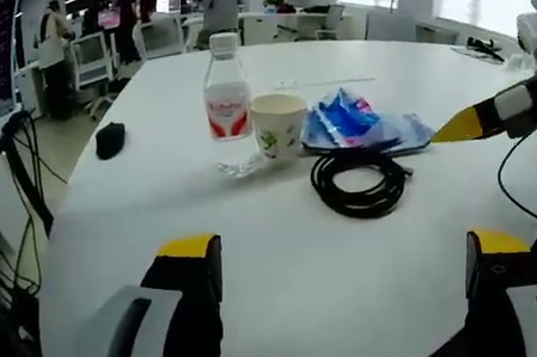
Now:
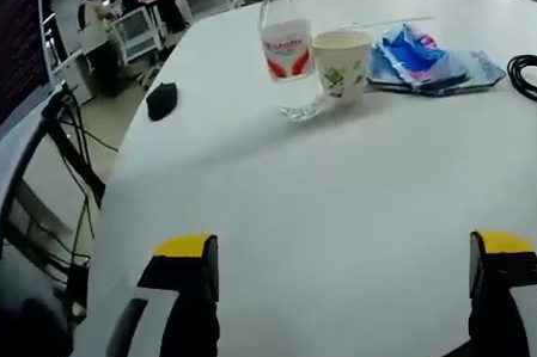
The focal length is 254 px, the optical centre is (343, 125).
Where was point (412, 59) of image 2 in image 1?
[346, 123]
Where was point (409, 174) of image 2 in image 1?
[336, 232]
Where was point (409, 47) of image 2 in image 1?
[344, 111]
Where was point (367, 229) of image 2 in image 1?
[297, 281]
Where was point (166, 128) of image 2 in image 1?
[113, 168]
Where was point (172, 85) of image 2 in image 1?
[121, 125]
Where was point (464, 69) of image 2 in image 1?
[397, 133]
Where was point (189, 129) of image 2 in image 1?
[134, 174]
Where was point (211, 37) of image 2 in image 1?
[160, 80]
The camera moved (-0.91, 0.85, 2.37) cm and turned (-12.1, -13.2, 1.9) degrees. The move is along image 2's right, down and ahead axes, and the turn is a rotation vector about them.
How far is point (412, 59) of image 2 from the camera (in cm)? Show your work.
Same point in image 1: (346, 123)
Lens distortion: small
With the camera's turn undone = (346, 123) rotated by (12.1, 13.2, -1.9) degrees = (406, 66)
Shift in y = 66 - 59 = 7 px, too small to triangulate
Depth ~ 36.5 cm
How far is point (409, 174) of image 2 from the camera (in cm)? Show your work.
Same point in image 1: (336, 232)
Lens distortion: too large to triangulate
Depth ~ 23.3 cm
